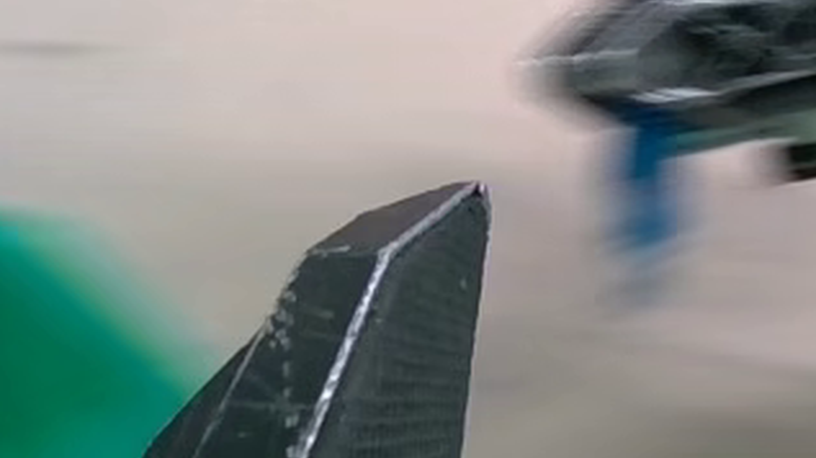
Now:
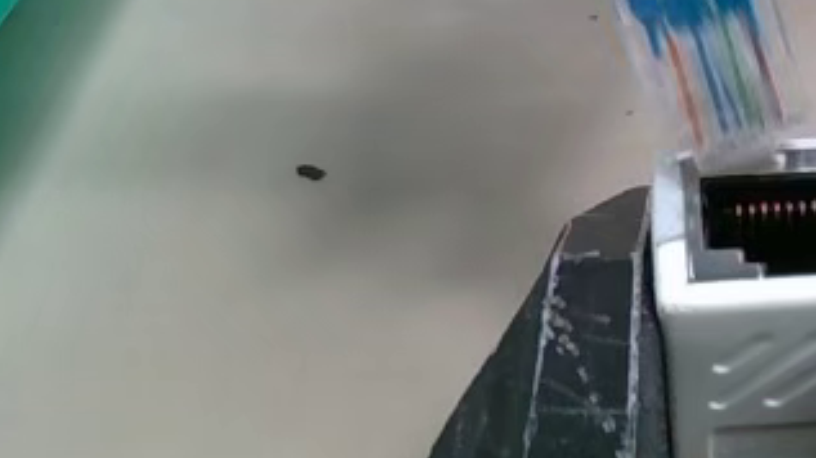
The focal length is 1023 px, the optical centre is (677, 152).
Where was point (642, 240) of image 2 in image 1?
on the gripper
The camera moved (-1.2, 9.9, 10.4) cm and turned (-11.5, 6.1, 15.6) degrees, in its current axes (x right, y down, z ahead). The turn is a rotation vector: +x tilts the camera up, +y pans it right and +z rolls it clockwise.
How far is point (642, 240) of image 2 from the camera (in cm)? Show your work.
Match in image 1: it moves with the camera, so can't triangulate
Depth by eye ≈ 7.8 cm
